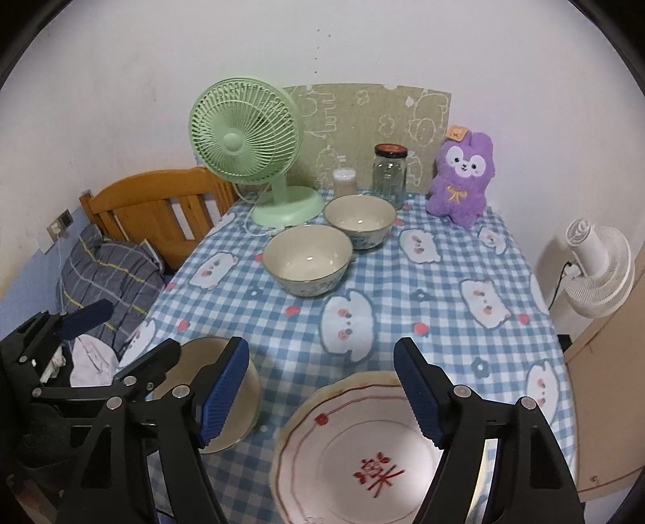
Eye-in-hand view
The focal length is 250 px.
Pixel (159, 135) sits 554 millimeters from the camera.
The distance from the camera to pixel (286, 452) is 177 millimeters.
Pixel (311, 437) sits 191 millimeters from the camera.
From the lens, pixel (279, 136) is about 350 millimeters away.
The distance between the lens and pixel (348, 281) is 390 millimeters.
Looking at pixel (259, 457) and pixel (188, 197), the one further back is pixel (188, 197).
